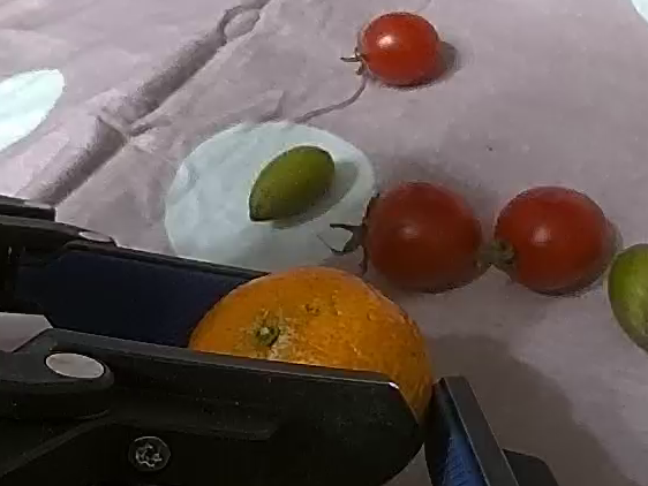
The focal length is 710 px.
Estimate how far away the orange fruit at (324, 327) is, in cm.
11.6
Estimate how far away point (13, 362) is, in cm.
7.2
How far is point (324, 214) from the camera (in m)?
0.23
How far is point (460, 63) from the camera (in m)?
0.26
